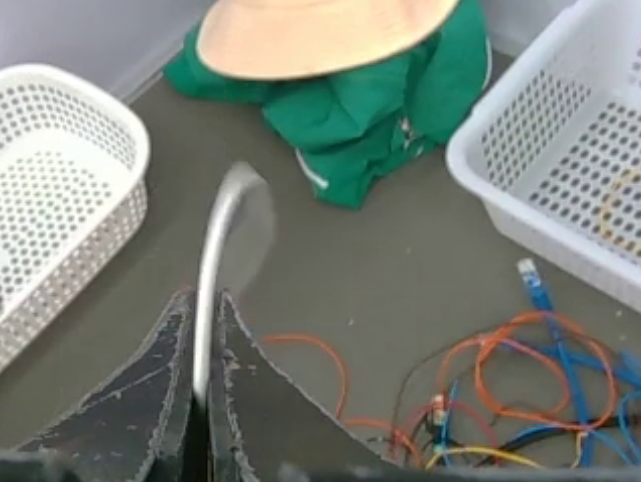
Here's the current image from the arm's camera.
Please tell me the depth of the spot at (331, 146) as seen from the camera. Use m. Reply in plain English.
The spot at (331, 146) is at a depth of 0.697m.
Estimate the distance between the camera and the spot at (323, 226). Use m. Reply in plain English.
The distance from the camera to the spot at (323, 226) is 0.715m.
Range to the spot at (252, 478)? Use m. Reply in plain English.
The camera sees the spot at (252, 478) at a depth of 0.067m.
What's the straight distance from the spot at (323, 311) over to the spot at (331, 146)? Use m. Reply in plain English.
The 3D distance between the spot at (323, 311) and the spot at (331, 146) comes to 0.145m.
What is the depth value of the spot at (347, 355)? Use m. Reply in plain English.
From where the picture was taken, the spot at (347, 355) is about 0.646m away.
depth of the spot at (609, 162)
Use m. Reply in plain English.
The z-distance from the camera to the spot at (609, 162) is 0.718m.
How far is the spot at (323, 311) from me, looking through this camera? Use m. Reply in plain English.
The z-distance from the camera to the spot at (323, 311) is 0.670m.
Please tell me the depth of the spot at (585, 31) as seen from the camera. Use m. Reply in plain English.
The spot at (585, 31) appears at a camera distance of 0.692m.
